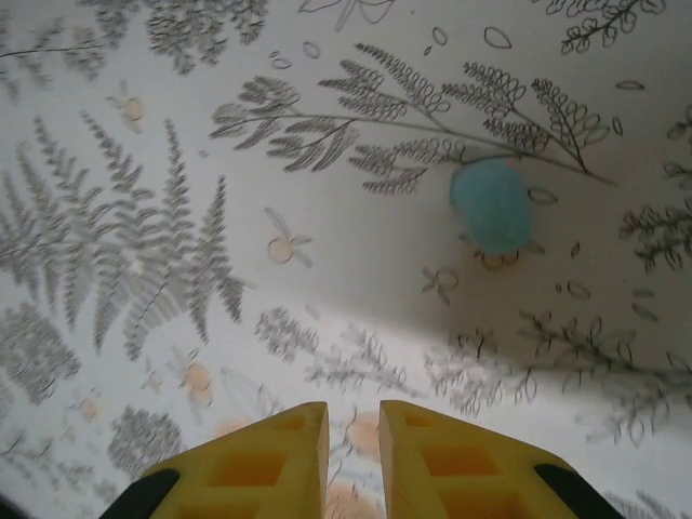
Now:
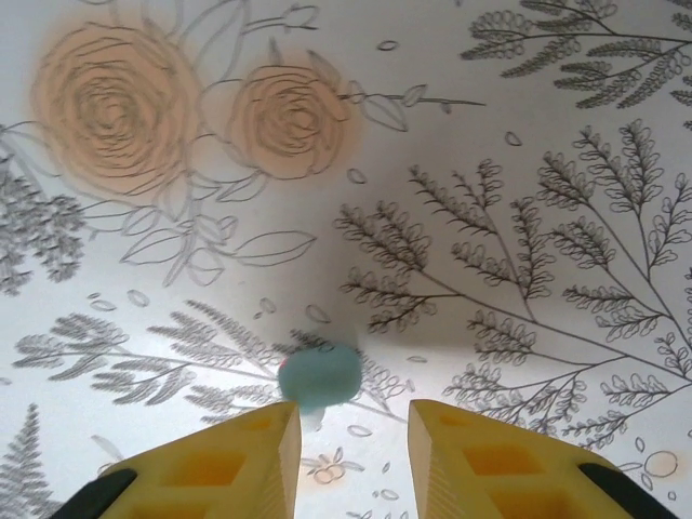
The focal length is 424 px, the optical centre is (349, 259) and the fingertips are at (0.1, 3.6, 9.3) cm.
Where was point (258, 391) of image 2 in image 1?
[424, 147]
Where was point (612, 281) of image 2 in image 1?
out of view
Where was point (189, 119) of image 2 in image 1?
out of view
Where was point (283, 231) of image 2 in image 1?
out of view
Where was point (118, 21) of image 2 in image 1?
out of view
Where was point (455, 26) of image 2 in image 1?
out of view
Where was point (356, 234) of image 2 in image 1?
out of view
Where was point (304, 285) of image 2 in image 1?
[482, 4]
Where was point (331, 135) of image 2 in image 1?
out of view
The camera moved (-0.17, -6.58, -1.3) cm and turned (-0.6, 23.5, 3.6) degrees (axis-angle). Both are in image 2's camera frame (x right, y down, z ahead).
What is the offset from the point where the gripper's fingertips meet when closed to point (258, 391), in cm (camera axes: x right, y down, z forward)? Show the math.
Match in image 1: (424, 147)
Lens distortion: small
Corrected for the turn = (424, 147) rotated by (0.6, -23.5, -3.6) degrees = (240, 141)
Disparity in y = 141 − 391 = -250 px
Pixels from centre = 141 − 259 = -118 px
Depth = (focal length × move down − pixels from centre × move ahead) ÷ disparity = (424 × (-6.58) − (-118) × (-1.3)) ÷ (-250) = (-2789.92 − 153.4) ÷ (-250) = -2943.32 ÷ (-250) = 11.8 cm
Right of the camera = (x − centre x) × depth ÷ focal length = (258 − 349) × 11.8 ÷ 424 = -2.5 cm
Down from the camera = (y − centre y) × depth ÷ focal length = (391 − 259) × 11.8 ÷ 424 = 3.7 cm
Offset = (right, down, depth) − fingertips = (-2.5, 3.7, 11.8) − (0.1, 3.6, 9.3) = (-2.6, 0.1, 2.5) cm
Between the fingers? no
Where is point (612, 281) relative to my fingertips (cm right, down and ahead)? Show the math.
Match in image 1: out of view, so can't triangulate
Depth ≈ 10.7 cm
Right of the camera = (x − centre x) × depth ÷ focal length = (612 − 349) × 10.7 ÷ 424 = 6.6 cm
Down from the camera = (y − centre y) × depth ÷ focal length = (281 − 259) × 10.7 ÷ 424 = 0.6 cm
Offset = (right, down, depth) − fingertips = (6.6, 0.6, 10.7) − (0.1, 3.6, 9.3) = (6.5, -3.0, 1.4) cm
Between the fingers? no
